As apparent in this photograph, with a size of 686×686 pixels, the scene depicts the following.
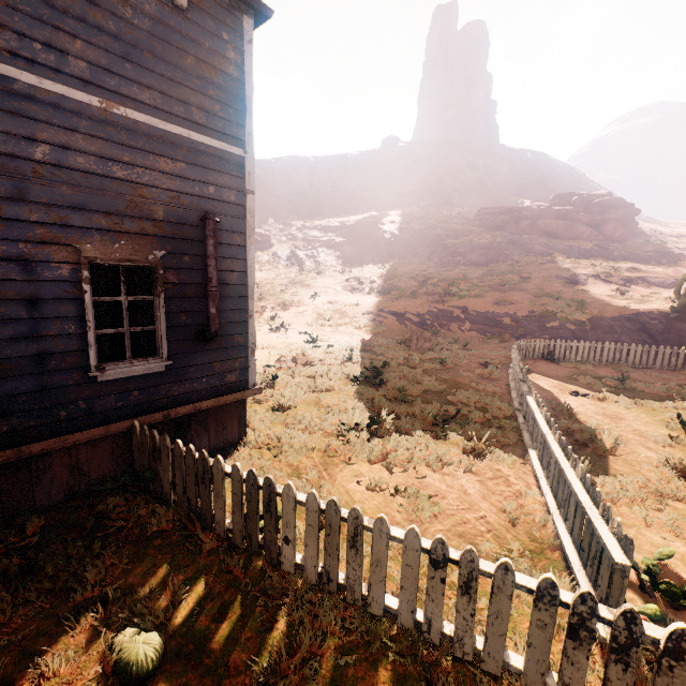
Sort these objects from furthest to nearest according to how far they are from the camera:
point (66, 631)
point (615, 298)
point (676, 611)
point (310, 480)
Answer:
point (615, 298) > point (310, 480) > point (676, 611) > point (66, 631)

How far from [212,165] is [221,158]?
8.5 inches

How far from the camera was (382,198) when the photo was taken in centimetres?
6038

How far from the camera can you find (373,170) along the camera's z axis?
210 ft

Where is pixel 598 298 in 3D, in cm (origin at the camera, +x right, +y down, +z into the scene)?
(1555, -271, 2086)

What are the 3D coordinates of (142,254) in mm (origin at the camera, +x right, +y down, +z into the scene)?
(-2726, -1199, 4652)

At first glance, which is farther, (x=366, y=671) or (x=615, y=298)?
(x=615, y=298)

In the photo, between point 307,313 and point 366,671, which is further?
point 307,313

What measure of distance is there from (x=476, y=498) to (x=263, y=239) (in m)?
43.7

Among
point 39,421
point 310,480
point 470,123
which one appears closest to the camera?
point 39,421

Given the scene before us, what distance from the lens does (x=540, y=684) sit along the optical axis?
259cm

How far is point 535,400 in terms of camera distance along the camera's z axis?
666cm

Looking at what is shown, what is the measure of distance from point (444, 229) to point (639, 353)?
108 ft

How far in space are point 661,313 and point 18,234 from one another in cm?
2285

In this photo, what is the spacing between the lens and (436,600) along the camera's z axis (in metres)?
2.90

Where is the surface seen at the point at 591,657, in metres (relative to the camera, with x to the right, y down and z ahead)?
(2.12, 2.68, 2.93)

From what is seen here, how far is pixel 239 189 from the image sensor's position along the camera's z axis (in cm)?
562

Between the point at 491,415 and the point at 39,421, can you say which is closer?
the point at 39,421

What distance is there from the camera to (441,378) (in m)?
11.4

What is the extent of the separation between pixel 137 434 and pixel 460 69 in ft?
299

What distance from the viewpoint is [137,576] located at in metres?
3.61

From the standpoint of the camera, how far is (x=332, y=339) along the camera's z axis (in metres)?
17.6

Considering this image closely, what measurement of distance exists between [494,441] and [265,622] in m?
5.17
